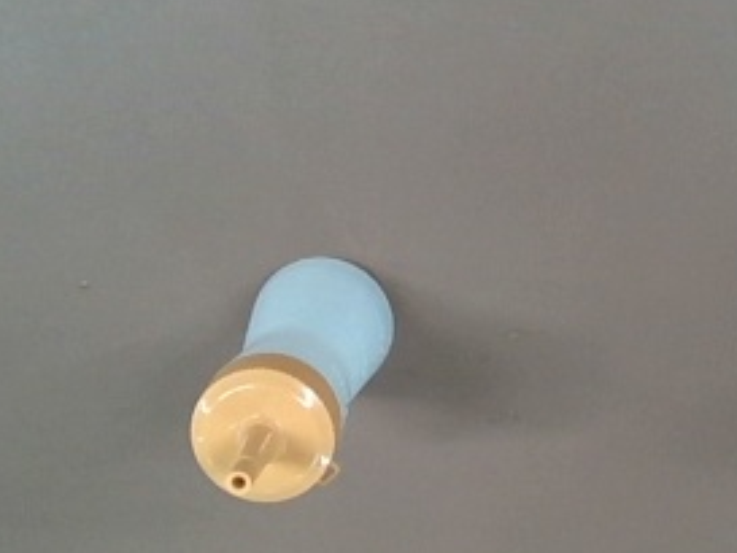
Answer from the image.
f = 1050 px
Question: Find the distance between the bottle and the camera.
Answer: about 0.376 m

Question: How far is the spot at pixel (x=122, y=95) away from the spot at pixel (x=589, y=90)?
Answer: about 0.225 m

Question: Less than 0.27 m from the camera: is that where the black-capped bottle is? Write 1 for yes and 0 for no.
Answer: The camera can't see the black-capped bottle from here.

